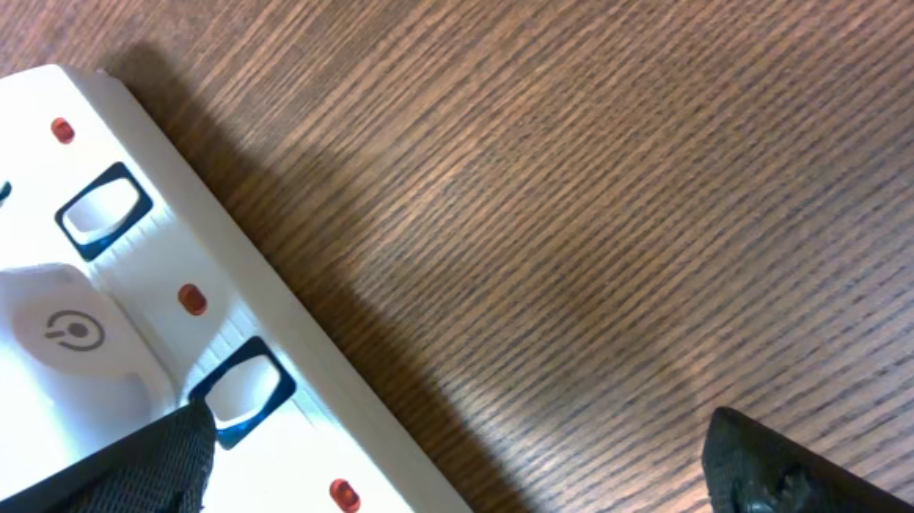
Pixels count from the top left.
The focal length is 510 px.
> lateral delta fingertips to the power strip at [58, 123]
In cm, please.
9.7 cm left, roughly.
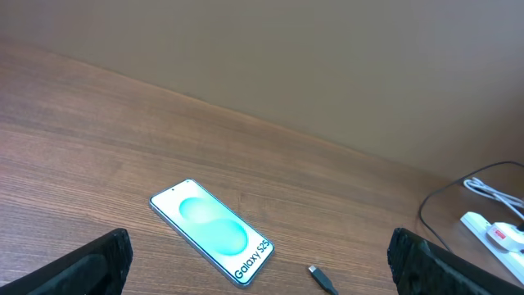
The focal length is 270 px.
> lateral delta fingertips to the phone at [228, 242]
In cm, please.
3.9 cm left, roughly.
